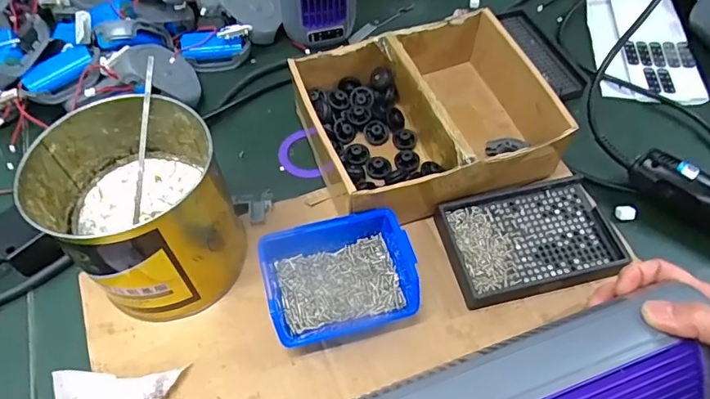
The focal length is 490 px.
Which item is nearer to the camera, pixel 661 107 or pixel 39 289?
pixel 39 289

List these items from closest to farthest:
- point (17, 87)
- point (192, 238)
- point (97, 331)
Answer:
point (192, 238), point (97, 331), point (17, 87)

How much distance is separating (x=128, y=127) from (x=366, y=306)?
22.7cm

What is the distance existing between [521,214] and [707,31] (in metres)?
0.358

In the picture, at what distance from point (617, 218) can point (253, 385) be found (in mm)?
345

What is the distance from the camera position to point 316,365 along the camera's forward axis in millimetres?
369

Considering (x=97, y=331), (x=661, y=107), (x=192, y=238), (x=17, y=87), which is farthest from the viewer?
(x=661, y=107)

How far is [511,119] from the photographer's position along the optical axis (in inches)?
19.35

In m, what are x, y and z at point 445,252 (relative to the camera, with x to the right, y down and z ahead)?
(0.078, 0.045, 0.424)

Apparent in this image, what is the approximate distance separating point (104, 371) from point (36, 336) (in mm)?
73

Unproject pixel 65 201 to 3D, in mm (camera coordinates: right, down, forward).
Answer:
(-212, 1, 362)

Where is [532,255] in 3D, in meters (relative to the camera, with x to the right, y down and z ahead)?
(0.147, 0.046, 0.408)

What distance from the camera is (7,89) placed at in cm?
47.4

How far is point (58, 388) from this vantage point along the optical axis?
341 millimetres

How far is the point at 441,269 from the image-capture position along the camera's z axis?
1.370 ft

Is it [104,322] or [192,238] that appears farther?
[104,322]

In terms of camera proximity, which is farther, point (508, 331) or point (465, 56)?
point (465, 56)

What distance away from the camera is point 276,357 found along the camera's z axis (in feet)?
1.217

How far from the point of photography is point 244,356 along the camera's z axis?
14.58 inches

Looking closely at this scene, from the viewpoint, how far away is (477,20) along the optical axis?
493 millimetres

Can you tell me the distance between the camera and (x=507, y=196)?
43.6 centimetres

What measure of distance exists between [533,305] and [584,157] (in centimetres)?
17.5

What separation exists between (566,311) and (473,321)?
0.241ft
